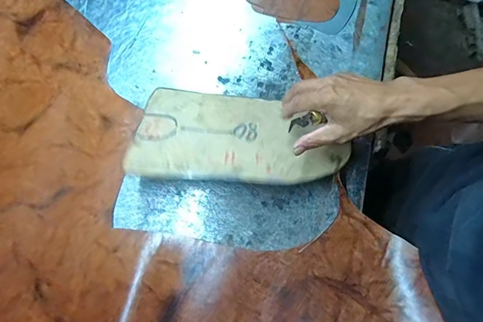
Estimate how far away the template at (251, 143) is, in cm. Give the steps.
Endpoints: (133, 137), (351, 147)
Real size ≈ 31.0 cm
Size in the image = √((351 - 133)² + (147 - 137)²) = 218 px
Focal length ≈ 340 px
Distance = focal length × real size / size in the image = 340 × 31.0 / 218 = 48.3 cm
